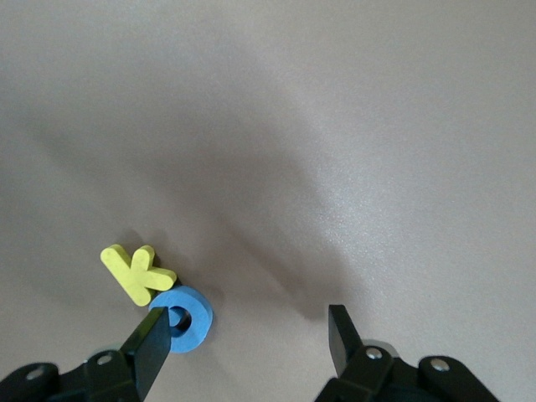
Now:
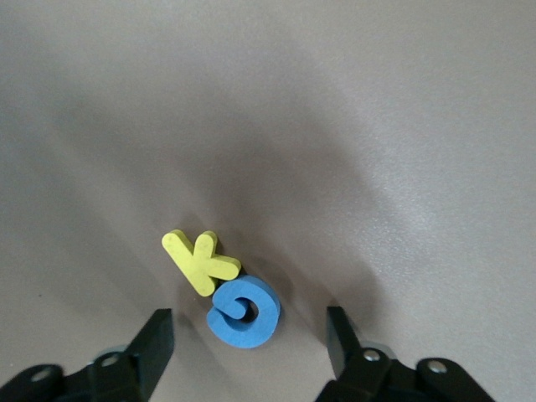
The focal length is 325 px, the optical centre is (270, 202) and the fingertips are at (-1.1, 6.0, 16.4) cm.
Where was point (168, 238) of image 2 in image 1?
[107, 253]
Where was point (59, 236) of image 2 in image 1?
out of view
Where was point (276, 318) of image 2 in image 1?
[209, 324]
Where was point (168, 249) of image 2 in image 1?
[107, 263]
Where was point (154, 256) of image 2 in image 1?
[94, 269]
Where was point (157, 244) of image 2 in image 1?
[96, 258]
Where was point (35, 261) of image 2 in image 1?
out of view
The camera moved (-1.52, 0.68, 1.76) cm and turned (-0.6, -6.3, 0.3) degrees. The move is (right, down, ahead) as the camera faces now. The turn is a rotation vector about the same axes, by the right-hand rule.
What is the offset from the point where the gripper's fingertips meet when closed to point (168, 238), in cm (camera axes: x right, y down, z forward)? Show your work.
In image 1: (107, 253)
Lens distortion: small, but the parallax is too slight for a reliable depth
Depth by eye ≈ 14.4 cm
Right of the camera = (x − centre x) × depth ÷ focal length = (168 − 270) × 14.4 ÷ 325 = -4.5 cm
Down from the camera = (y − centre y) × depth ÷ focal length = (238 − 202) × 14.4 ÷ 325 = 1.6 cm
From the fingertips = (right, down, depth) − fingertips = (-4.5, 1.6, 14.4) − (-1.1, 6.0, 16.4) = (-3.4, -4.4, -2.0) cm
Between the fingers? no
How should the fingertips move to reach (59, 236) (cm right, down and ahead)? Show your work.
In image 1: out of view, so can't triangulate
Depth by eye ≈ 15.6 cm
Right of the camera = (x − centre x) × depth ÷ focal length = (59 − 270) × 15.6 ÷ 325 = -10.1 cm
Down from the camera = (y − centre y) × depth ÷ focal length = (236 − 202) × 15.6 ÷ 325 = 1.6 cm
From the fingertips = (right, down, depth) − fingertips = (-10.1, 1.6, 15.6) − (-1.1, 6.0, 16.4) = (-9.0, -4.4, -0.8) cm
Between the fingers? no
